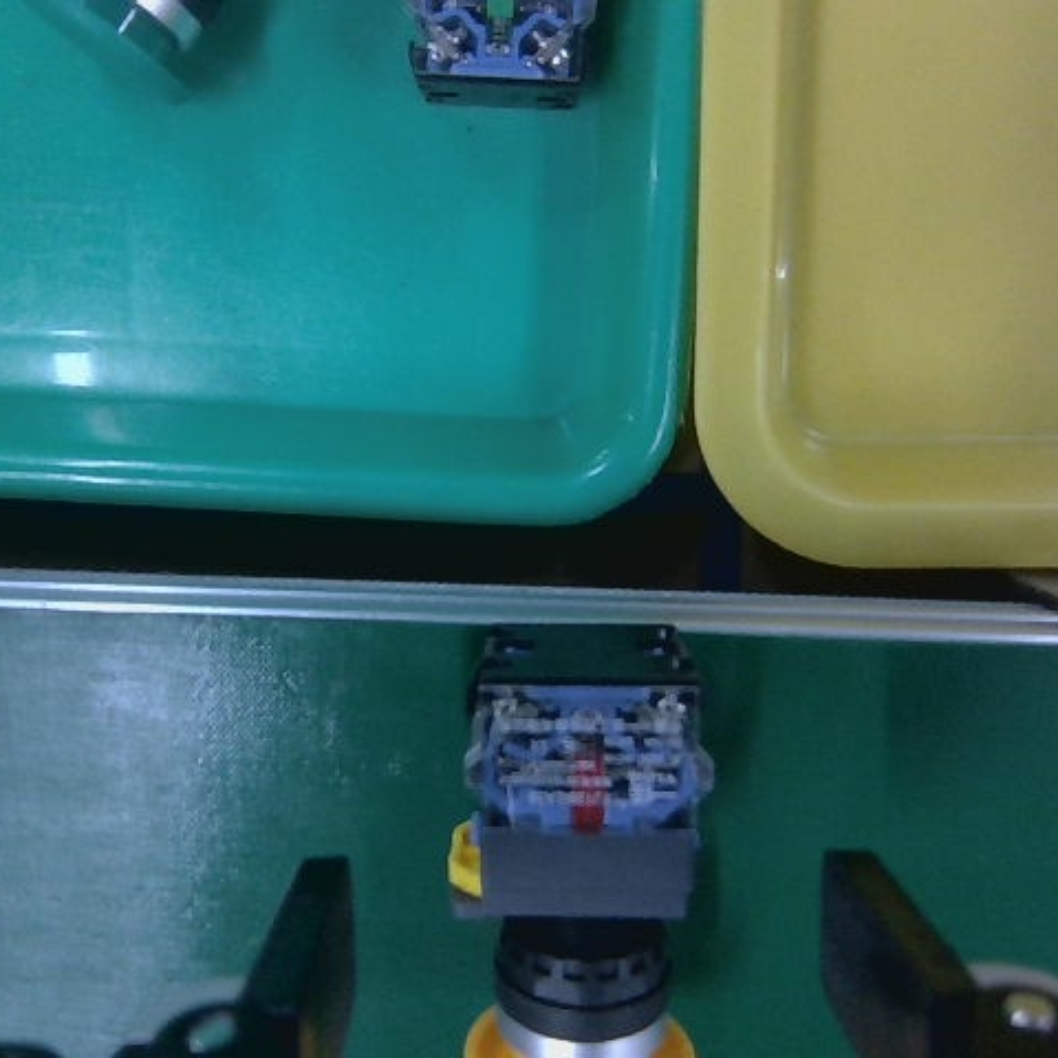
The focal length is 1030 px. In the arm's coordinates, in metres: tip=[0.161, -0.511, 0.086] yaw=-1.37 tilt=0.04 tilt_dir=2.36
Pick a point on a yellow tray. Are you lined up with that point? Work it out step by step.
Yellow tray: pixel (951, 373)
Where the gripper would land: (582, 898)
Offset right in the image ~ 0.089 m
Offset up in the image ~ 0.080 m
Image right, in the arm's axes = (cos(yaw), sin(yaw)) = (cos(-1.37), sin(-1.37)) = (0.199, -0.980)
Image up, in the arm's axes = (-sin(yaw), cos(yaw)) = (0.980, 0.199)
Move = offset right * image right + offset up * image up = 0.089 * (0.199, -0.980) + 0.080 * (0.980, 0.199) = (0.096, -0.071) m
New position = tip + move = (0.161, -0.511) + (0.096, -0.071) = (0.257, -0.582) m
Length of the move = sqrt(0.096**2 + (-0.071)**2) = 0.119 m
Lined up (within 0.02 m)? 0.119 >= 0.02, so no
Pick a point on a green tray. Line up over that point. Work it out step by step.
Green tray: pixel (285, 287)
Where the gripper would land: (582, 898)
Offset right in the image ~ -0.063 m
Offset up in the image ~ 0.104 m
Image right, in the arm's axes = (cos(yaw), sin(yaw)) = (cos(-1.37), sin(-1.37)) = (0.199, -0.980)
Image up, in the arm's axes = (-sin(yaw), cos(yaw)) = (0.980, 0.199)
Move = offset right * image right + offset up * image up = -0.063 * (0.199, -0.980) + 0.104 * (0.980, 0.199) = (0.089, 0.082) m
New position = tip + move = (0.161, -0.511) + (0.089, 0.082) = (0.250, -0.429) m
Length of the move = sqrt(0.089**2 + 0.082**2) = 0.121 m
Lined up to begin with (within 0.02 m)? 0.121 >= 0.02, so no
